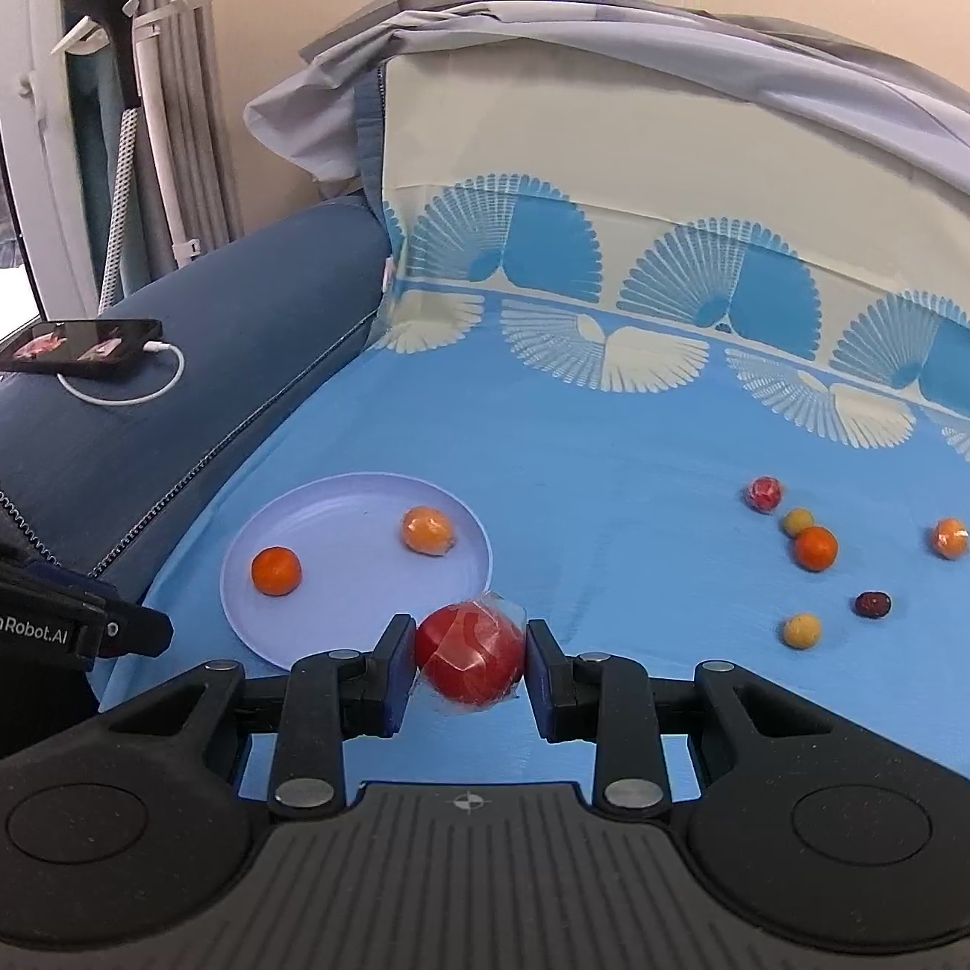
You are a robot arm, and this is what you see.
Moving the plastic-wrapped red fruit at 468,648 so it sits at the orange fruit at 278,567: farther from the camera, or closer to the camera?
farther
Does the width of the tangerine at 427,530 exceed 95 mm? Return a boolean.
false
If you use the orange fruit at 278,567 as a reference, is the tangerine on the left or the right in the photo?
right
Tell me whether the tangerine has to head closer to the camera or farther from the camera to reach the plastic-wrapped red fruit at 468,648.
closer
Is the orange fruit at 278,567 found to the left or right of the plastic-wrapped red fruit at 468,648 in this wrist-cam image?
left
